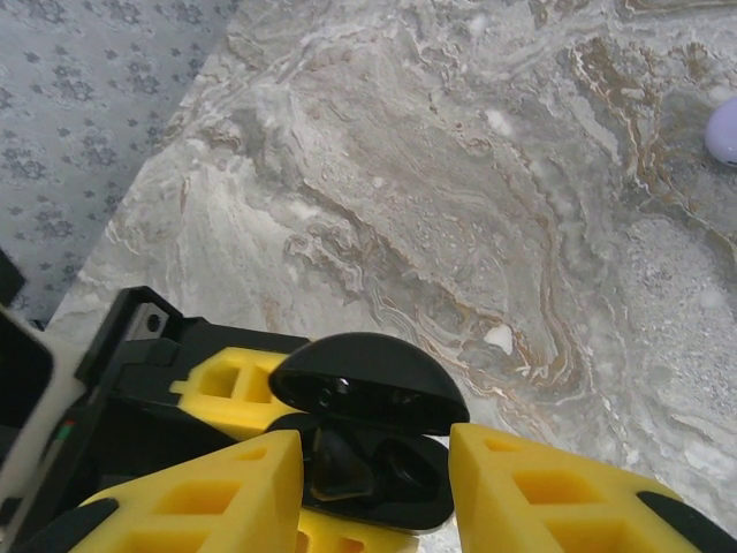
Along the gripper's forward direction, how far do the fingertips have left to the black case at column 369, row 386? A rough figure will do.
Answer: 1 centimetre.
